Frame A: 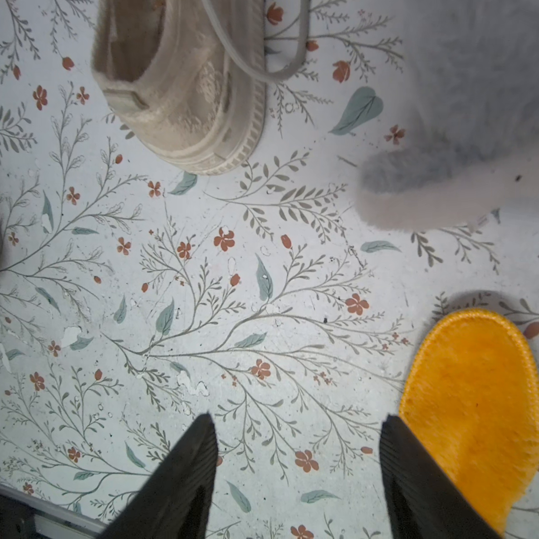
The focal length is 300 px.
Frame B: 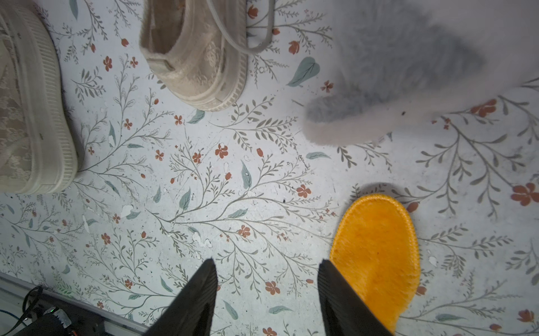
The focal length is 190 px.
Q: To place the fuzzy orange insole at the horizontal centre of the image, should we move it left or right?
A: Left.
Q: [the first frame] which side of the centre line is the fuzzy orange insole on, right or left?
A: Right.
